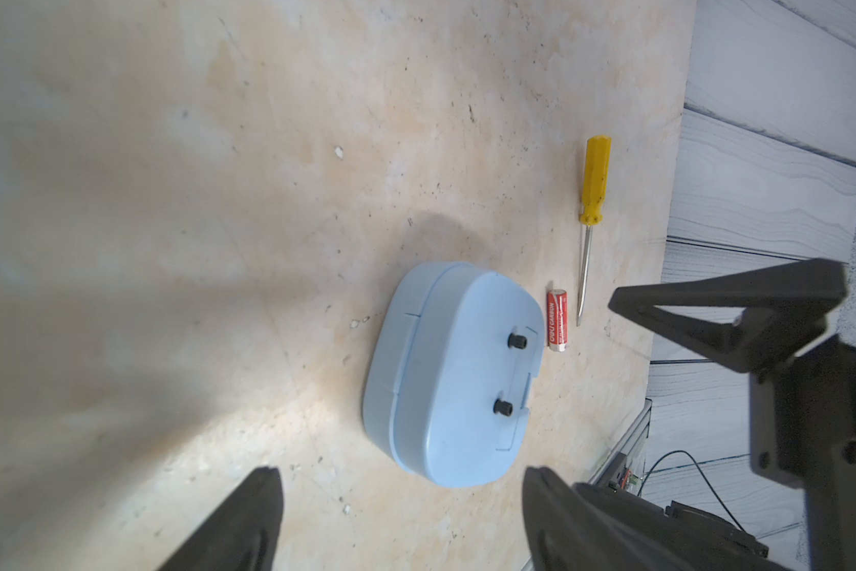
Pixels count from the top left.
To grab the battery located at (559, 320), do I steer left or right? The battery located at (559, 320)? right.
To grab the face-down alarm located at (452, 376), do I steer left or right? The face-down alarm located at (452, 376)? right.
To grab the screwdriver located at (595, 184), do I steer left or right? The screwdriver located at (595, 184)? right.
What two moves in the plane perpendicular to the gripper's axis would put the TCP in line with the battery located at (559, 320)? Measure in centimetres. It's 13.3cm right and 6.1cm down.
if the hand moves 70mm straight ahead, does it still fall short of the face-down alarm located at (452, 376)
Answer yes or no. No.
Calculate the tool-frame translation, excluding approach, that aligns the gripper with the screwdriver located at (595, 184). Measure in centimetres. Move the gripper 17.1cm right and 2.5cm up.
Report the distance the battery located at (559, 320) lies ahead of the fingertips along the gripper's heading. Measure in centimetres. Looks like 16.6cm.
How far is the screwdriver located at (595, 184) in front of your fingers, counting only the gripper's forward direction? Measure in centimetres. Roughly 22.7cm ahead of the tips.
